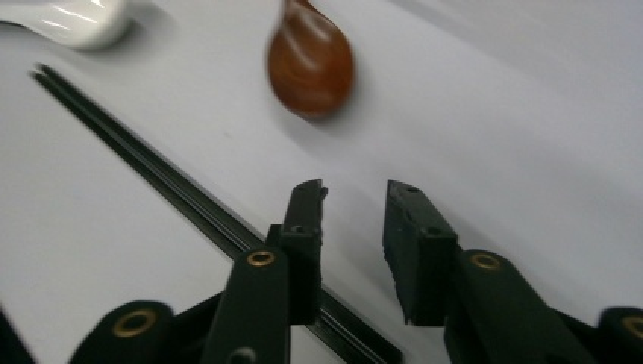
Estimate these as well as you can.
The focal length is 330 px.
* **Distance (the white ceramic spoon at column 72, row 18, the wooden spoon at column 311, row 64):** 140 millimetres
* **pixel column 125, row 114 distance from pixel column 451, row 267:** 170 millimetres
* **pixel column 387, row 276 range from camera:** 125 millimetres
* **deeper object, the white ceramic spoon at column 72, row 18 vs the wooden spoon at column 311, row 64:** the white ceramic spoon
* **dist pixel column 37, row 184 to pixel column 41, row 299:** 57 millimetres
